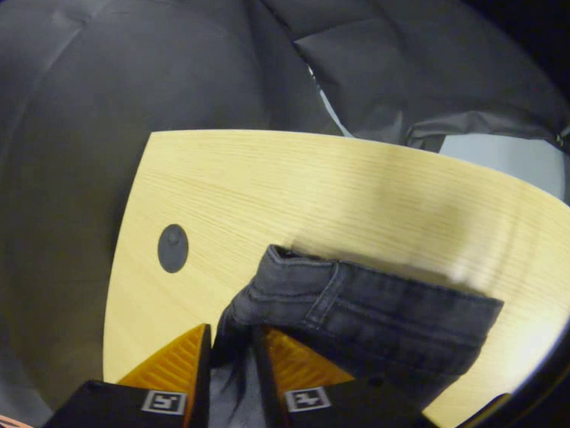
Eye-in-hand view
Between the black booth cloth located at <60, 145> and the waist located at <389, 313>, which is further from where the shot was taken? black booth cloth
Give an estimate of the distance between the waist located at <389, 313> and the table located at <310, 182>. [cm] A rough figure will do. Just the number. 11
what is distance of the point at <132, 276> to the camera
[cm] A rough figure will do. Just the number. 27
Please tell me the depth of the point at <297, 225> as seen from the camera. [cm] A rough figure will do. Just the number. 17
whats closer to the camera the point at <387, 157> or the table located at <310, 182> point at <387, 157>
